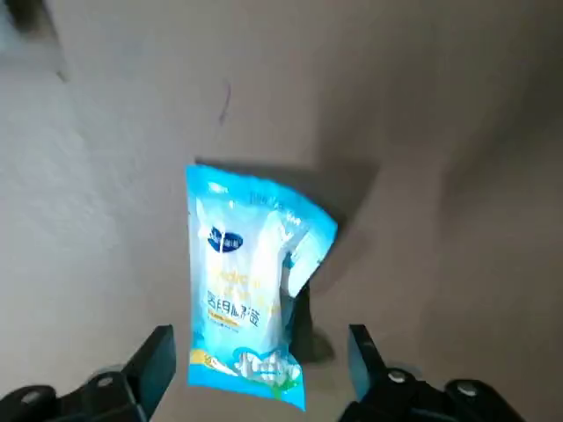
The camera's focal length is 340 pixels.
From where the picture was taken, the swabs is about 21.0 centimetres away.
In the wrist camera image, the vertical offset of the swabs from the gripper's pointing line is 0.6 centimetres up.
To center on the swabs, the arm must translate left.
